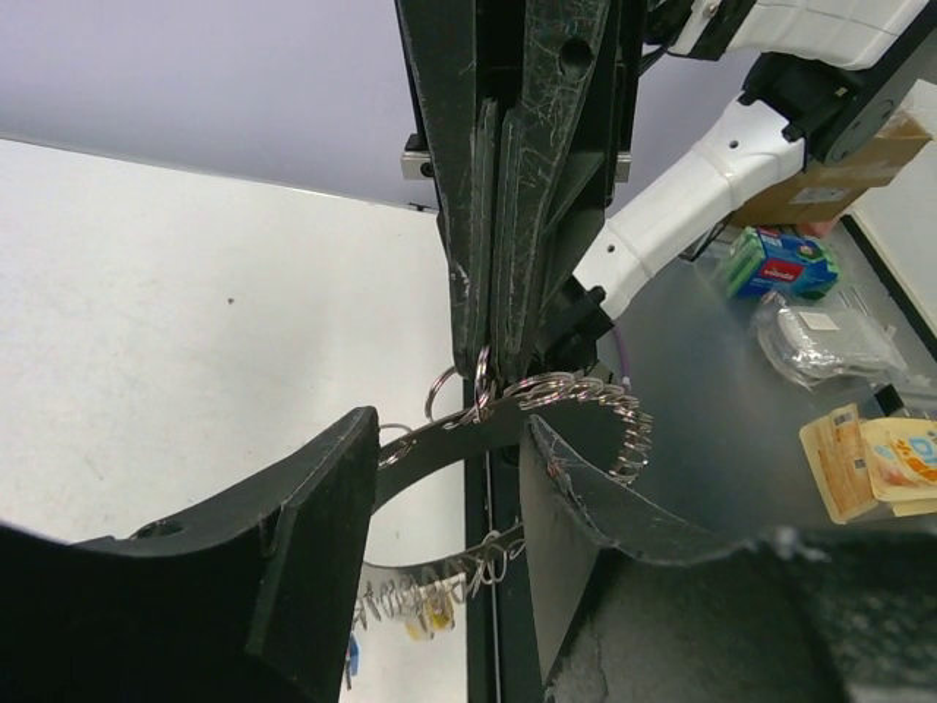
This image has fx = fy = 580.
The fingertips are 33.6cm off the work surface.
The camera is 46.3cm above the work surface.
